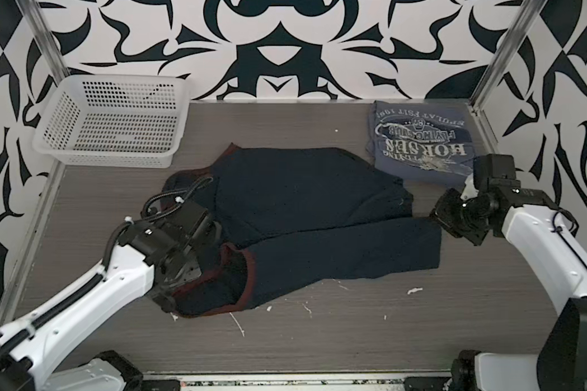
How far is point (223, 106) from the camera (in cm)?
127.3
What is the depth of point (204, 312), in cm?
84.8
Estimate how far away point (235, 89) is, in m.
1.250
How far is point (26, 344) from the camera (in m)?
0.430
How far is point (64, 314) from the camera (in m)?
0.465
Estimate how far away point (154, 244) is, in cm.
57.6
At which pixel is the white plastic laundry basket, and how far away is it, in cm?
(101, 119), 118.8 cm
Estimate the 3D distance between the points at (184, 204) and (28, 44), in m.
0.689
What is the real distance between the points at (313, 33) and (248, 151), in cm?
35.5
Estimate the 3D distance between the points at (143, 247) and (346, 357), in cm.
47.8
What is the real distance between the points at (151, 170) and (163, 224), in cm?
44.4
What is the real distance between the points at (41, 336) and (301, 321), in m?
0.548
